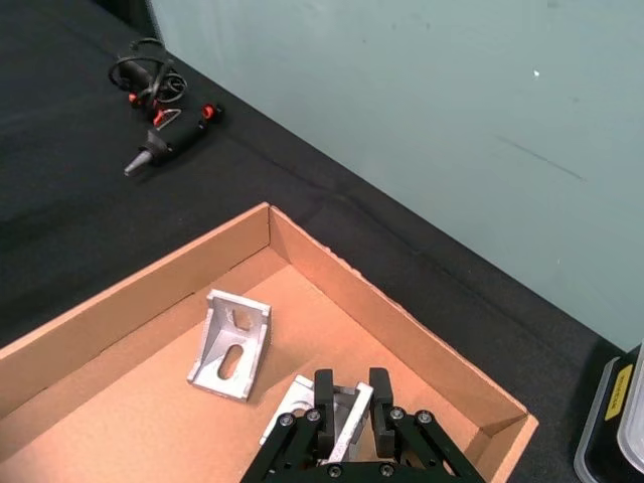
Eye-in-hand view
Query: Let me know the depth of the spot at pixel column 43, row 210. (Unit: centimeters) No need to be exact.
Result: Close to 30 cm.
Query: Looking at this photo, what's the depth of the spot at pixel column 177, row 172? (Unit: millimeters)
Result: 342 mm or so.
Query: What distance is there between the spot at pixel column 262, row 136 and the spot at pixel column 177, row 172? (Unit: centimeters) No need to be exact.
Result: Roughly 9 cm in a straight line.
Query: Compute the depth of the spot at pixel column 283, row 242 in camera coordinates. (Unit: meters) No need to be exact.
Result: Close to 0.28 m.
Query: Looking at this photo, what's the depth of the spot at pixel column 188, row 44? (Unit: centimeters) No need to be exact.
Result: Its depth is about 94 cm.
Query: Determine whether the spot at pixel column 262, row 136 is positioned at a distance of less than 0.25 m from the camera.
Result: no
